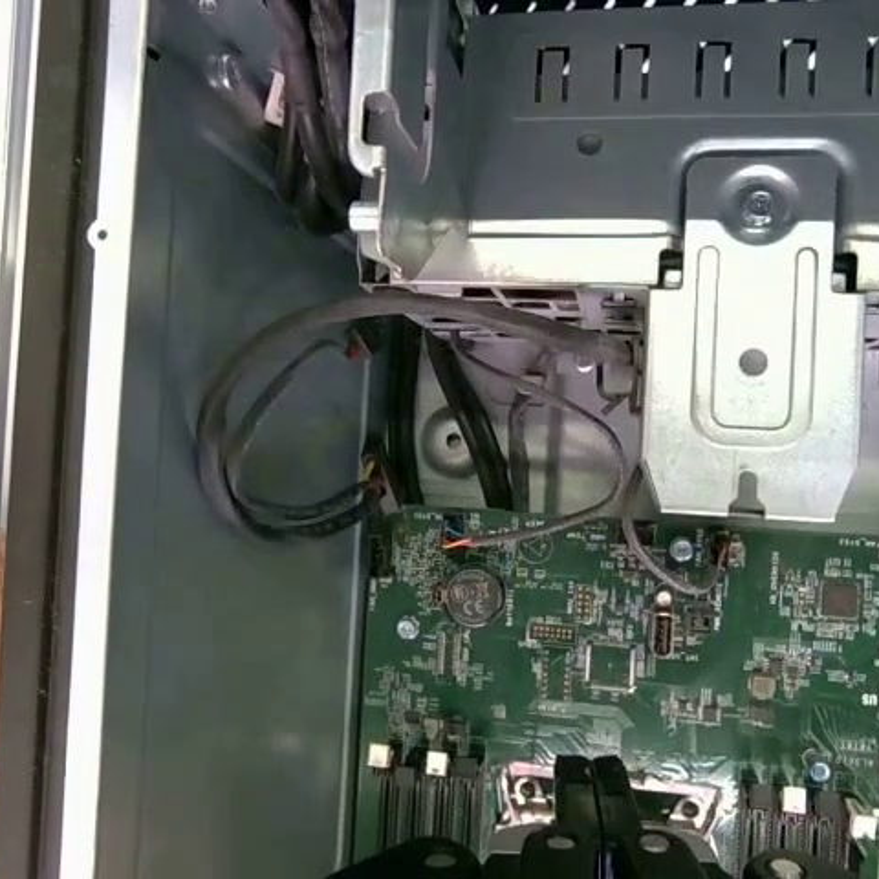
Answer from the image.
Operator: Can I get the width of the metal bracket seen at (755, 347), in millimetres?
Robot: Something like 47 millimetres.
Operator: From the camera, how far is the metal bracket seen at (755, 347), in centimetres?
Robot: The depth is 16.6 centimetres.
